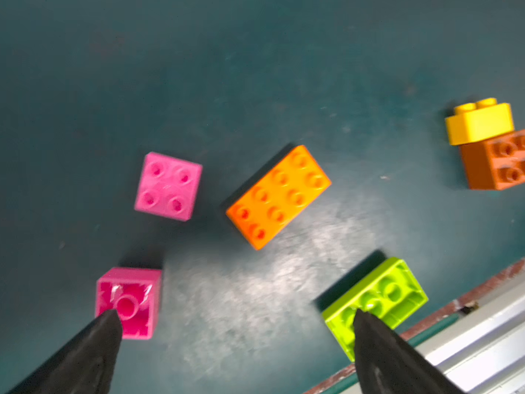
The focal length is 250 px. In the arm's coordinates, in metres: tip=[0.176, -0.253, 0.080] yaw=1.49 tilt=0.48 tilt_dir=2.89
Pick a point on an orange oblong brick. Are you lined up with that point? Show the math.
Orange oblong brick: at (273, 202)
Where the gripper would land: (229, 269)
Error right in the picture ~ 0.028 m
Error up in the picture ~ 0.041 m
Picture right, in the arm's axes = (cos(yaw), sin(yaw)) = (cos(1.49), sin(1.49)) = (0.081, 0.997)
Picture up, in the arm's axes = (-sin(yaw), cos(yaw)) = (-0.997, 0.081)
Move = error right * picture right + error up * picture up = 0.028 * (0.081, 0.997) + 0.041 * (-0.997, 0.081) = (-0.039, 0.031) m
Target = tip + move = (0.176, -0.253) + (-0.039, 0.031) = (0.137, -0.222) m
Distance to move = sqrt((-0.039)**2 + 0.031**2) = 0.050 m
Lined up (within 0.02 m)? 0.050 >= 0.02, so no
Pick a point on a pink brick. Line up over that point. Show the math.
Pink brick: at (170, 179)
Where the gripper would land: (229, 269)
Error right in the picture ~ -0.035 m
Error up in the picture ~ 0.055 m
Picture right, in the arm's axes = (cos(yaw), sin(yaw)) = (cos(1.49), sin(1.49)) = (0.081, 0.997)
Picture up, in the arm's axes = (-sin(yaw), cos(yaw)) = (-0.997, 0.081)
Move = error right * picture right + error up * picture up = -0.035 * (0.081, 0.997) + 0.055 * (-0.997, 0.081) = (-0.058, -0.030) m
Target = tip + move = (0.176, -0.253) + (-0.058, -0.030) = (0.118, -0.283) m
Distance to move = sqrt((-0.058)**2 + (-0.030)**2) = 0.065 m
Lined up already (within 0.02 m)? 0.065 >= 0.02, so no
